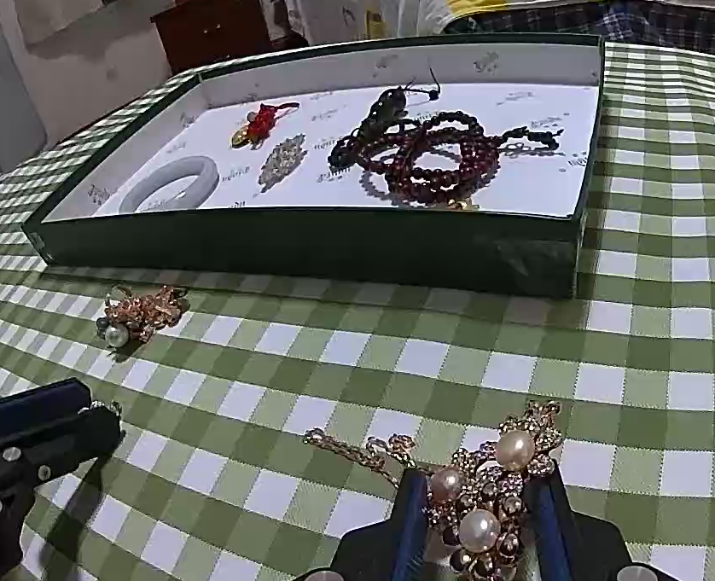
A string stretched from the surface at (510, 246) to the surface at (472, 49) would measure 215 mm.
The distance between the lens and the surface at (513, 460) is 114 mm.
The camera sees the surface at (264, 440) at a depth of 162 mm.
Taking depth into account, the surface at (264, 440) and the surface at (513, 460) are 83 mm apart.
Out of the surface at (510, 246) and the surface at (688, 541), the one further from the camera is the surface at (510, 246).
Measured from the camera, the surface at (452, 56) is 326 mm away.
